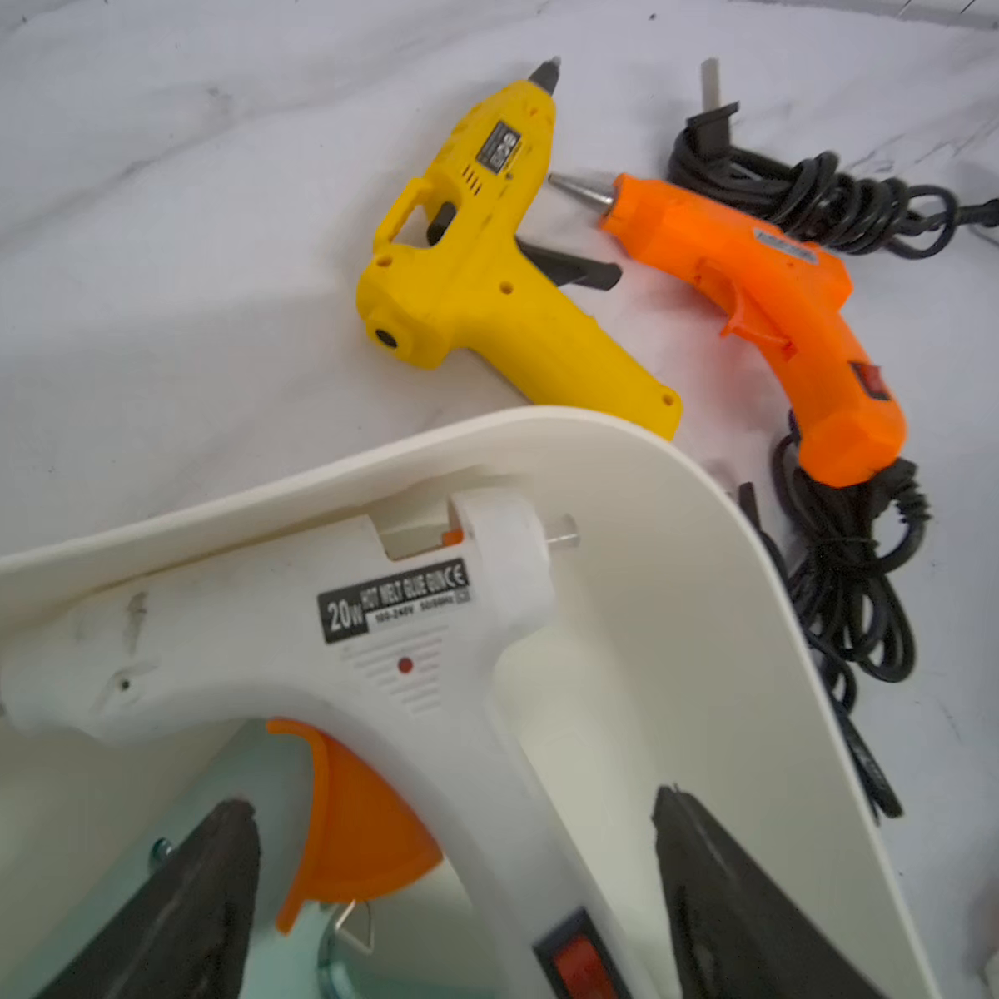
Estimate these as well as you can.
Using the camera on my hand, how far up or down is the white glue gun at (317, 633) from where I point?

up 2.2 centimetres

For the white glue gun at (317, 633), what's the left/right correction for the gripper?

left 2.2 centimetres

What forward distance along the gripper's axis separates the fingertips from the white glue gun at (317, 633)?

approximately 1.9 centimetres

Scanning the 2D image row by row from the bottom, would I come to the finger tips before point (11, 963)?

no

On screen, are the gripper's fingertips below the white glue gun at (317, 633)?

yes

